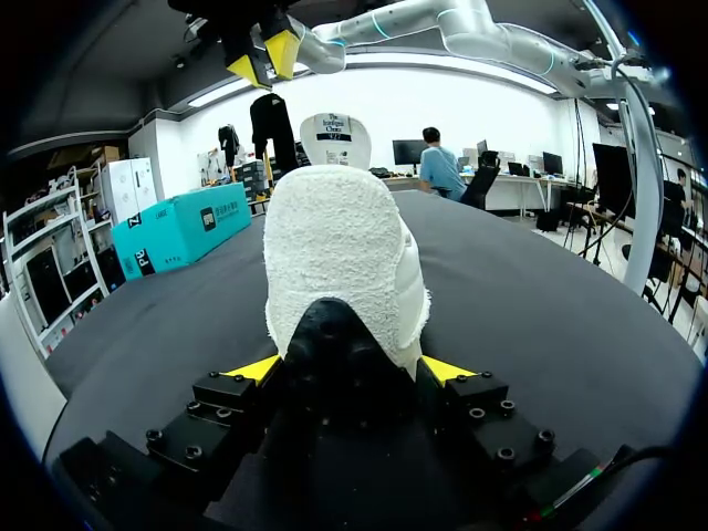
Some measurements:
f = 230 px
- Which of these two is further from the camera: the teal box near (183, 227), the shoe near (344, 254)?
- The teal box.
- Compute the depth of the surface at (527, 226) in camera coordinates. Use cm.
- 274.7 centimeters.
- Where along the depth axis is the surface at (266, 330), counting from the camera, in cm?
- 19.2 centimeters.
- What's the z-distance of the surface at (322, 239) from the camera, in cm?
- 8.1 centimeters.
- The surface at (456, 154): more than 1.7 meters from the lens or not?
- Yes.
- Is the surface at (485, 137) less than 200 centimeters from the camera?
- No.
